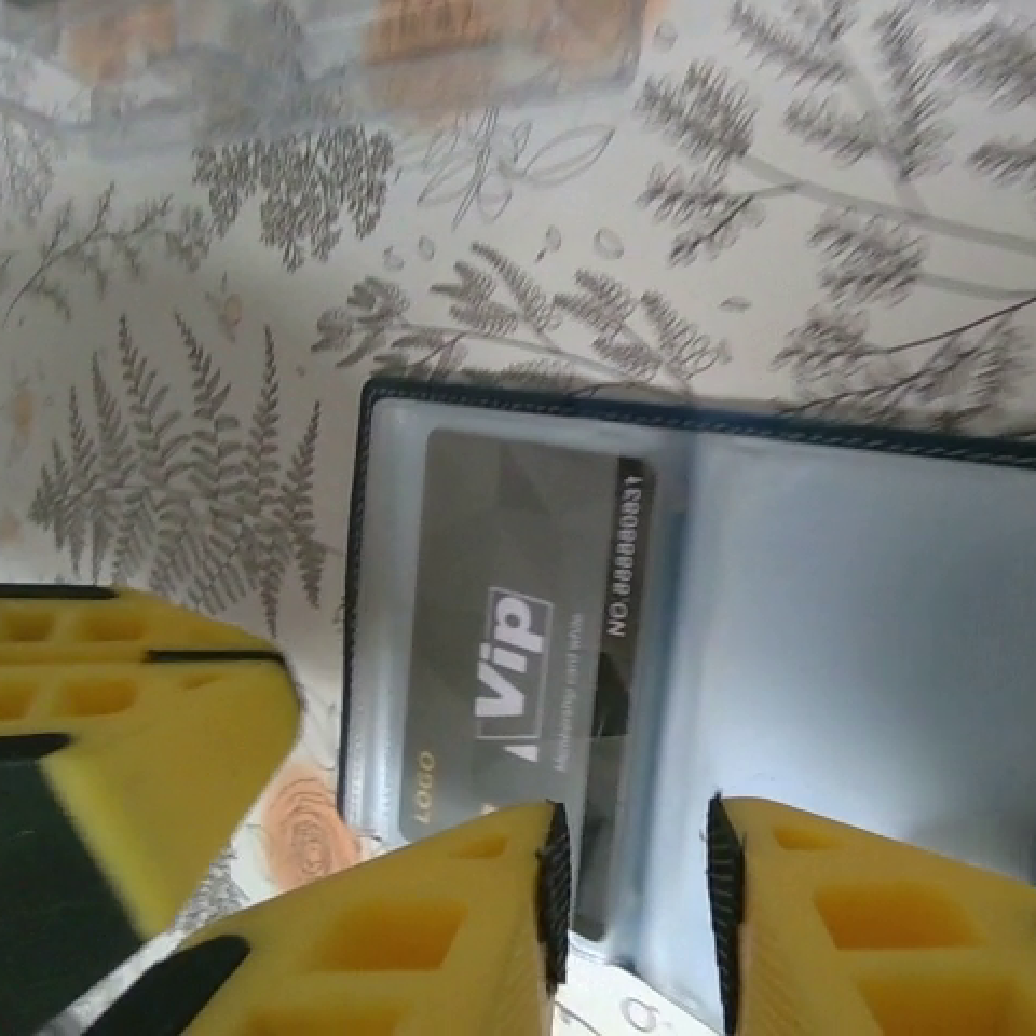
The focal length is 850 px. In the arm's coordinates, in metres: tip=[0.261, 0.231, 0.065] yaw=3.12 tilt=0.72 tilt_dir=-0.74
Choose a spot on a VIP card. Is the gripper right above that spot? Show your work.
VIP card: at (506, 637)
Spot straight below the gripper: (790, 751)
Offset right in the picture: about -0.056 m
Offset up in the picture: about 0.015 m
Picture right, in the arm's axes = (cos(yaw), sin(yaw)) = (cos(3.12), sin(3.12)) = (-1.000, 0.022)
Picture up, in the arm's axes = (-sin(yaw), cos(yaw)) = (-0.022, -1.000)
Move = offset right * picture right + offset up * picture up = -0.056 * (-1.000, 0.022) + 0.015 * (-0.022, -1.000) = (0.056, -0.016) m
Target = tip + move = (0.261, 0.231) + (0.056, -0.016) = (0.317, 0.215) m
Distance to move = sqrt(0.056^2 + (-0.016)^2) = 0.058 m
Lined up (within 0.02 m)? 0.058 >= 0.02, so no
